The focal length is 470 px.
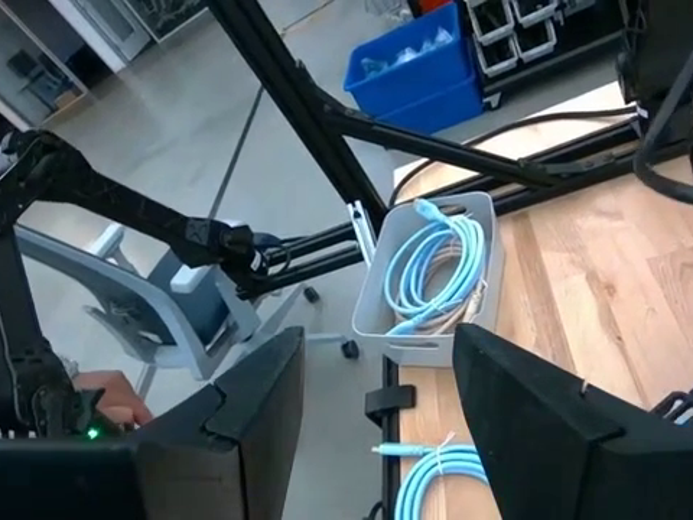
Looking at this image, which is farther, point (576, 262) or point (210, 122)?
point (210, 122)

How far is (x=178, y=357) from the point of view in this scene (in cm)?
133.1

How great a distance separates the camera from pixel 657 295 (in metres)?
0.46

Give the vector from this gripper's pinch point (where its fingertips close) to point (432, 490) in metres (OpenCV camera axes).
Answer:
(0.075, 0.201, 0.335)

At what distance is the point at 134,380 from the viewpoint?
2.31 metres

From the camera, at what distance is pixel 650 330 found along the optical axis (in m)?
0.44

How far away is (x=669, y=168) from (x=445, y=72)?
1698 mm

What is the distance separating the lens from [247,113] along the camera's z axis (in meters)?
3.84

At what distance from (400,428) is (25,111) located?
6.74 meters

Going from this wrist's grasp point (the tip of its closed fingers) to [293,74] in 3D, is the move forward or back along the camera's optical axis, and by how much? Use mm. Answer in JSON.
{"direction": "forward", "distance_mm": 380}

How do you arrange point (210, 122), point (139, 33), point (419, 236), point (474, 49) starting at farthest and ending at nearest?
point (139, 33)
point (210, 122)
point (474, 49)
point (419, 236)

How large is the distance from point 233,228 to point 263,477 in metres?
0.68

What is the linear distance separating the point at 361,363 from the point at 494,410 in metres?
1.60

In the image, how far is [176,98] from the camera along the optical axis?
197.52 inches

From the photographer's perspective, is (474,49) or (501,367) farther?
(474,49)

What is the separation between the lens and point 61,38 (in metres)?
5.57

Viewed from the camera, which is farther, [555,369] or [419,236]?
[419,236]

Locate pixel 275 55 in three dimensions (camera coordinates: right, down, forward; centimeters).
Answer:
(-7.3, -20.8, 47.2)

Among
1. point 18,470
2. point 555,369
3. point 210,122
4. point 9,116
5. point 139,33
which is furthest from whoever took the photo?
point 139,33

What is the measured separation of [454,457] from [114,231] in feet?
4.63

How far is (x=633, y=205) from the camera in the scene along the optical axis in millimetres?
530

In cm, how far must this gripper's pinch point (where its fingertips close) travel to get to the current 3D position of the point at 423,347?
39.5

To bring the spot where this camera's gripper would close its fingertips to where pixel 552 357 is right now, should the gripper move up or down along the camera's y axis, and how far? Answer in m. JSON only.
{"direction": "down", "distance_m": 0.078}

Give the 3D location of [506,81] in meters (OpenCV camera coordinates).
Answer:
(0.699, -0.784, 2.064)

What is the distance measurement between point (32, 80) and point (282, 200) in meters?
4.86

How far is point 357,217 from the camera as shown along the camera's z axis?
618mm

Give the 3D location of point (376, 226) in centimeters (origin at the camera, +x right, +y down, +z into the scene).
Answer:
(3.9, -4.6, 63.1)
